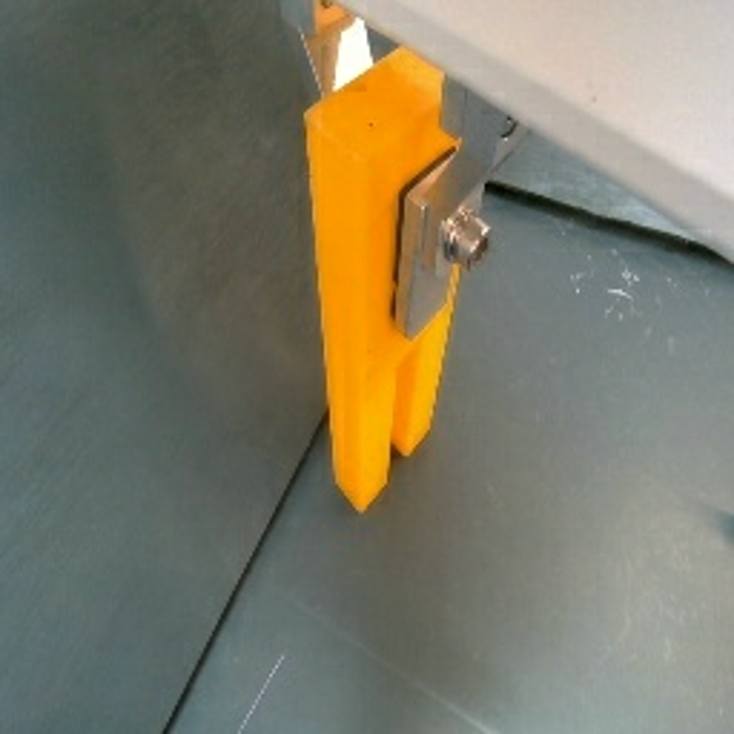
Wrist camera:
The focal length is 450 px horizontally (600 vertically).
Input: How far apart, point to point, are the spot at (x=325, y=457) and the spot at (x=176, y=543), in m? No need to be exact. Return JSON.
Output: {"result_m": 0.08}
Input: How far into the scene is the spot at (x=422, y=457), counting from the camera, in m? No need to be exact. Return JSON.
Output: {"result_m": 0.23}
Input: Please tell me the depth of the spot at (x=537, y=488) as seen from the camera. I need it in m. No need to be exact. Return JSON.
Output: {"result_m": 0.22}
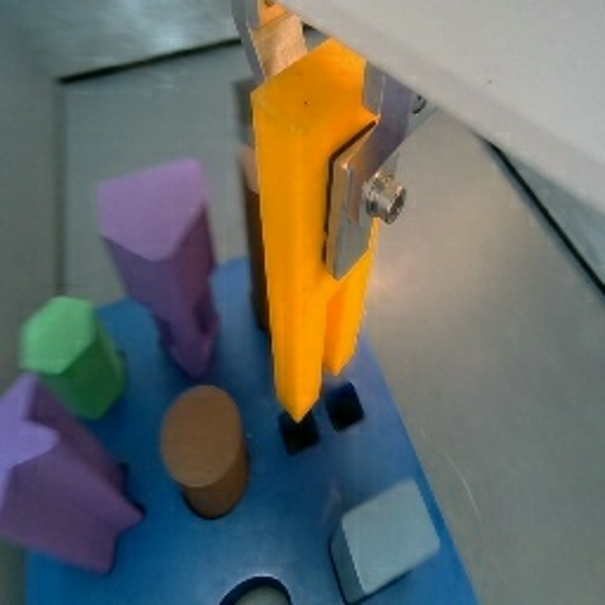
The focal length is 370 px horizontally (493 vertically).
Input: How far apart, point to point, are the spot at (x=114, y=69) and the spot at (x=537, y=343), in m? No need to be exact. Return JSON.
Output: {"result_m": 0.56}
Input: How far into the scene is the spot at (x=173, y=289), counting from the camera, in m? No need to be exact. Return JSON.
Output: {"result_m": 0.19}
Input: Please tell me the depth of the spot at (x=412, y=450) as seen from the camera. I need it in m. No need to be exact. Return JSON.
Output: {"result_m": 0.24}
